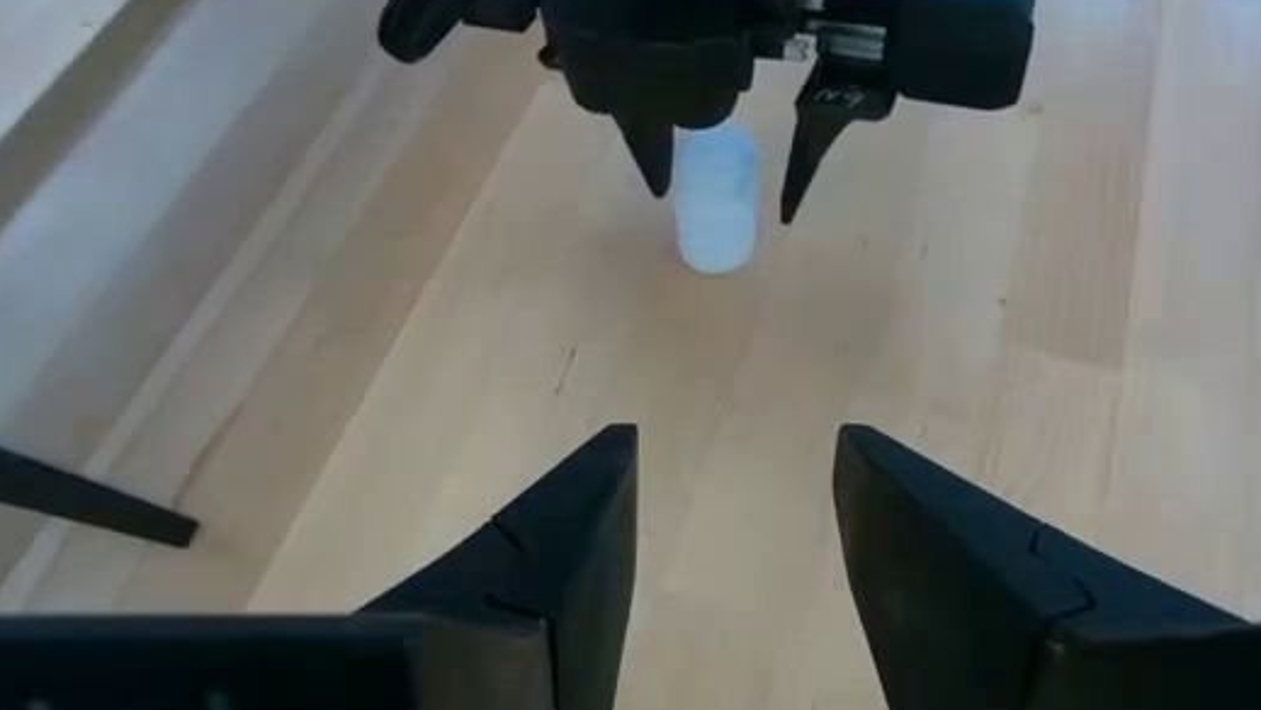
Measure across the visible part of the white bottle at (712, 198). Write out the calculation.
Physical size ≈ 3.2 cm
Opposite edges: (676, 198), (759, 198)
Size in the image = 759 − 676 = 83 px
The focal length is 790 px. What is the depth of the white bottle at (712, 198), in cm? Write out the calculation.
Distance = focal length × physical size / size in the image = 790 × 3.2 / 83 = 30.5 cm
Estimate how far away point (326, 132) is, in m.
0.387
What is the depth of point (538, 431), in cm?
30.9
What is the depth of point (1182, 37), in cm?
38.3
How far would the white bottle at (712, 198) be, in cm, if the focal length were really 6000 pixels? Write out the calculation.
Distance = focal length × physical size / size in the image = 6000 × 3.2 / 83 = 231.3 cm
